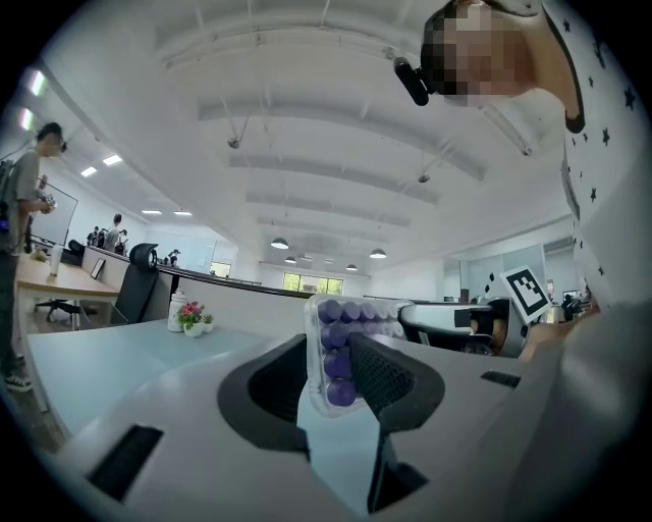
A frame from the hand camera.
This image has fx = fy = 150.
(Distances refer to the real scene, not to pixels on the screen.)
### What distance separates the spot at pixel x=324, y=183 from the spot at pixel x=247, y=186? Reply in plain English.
approx 220 cm

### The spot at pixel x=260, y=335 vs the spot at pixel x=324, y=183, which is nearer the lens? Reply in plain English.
That would be the spot at pixel x=260, y=335.

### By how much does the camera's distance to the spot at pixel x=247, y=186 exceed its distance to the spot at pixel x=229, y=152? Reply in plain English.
The gap is 114 cm.

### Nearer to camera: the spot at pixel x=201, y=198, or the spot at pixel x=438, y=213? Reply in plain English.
That would be the spot at pixel x=201, y=198.

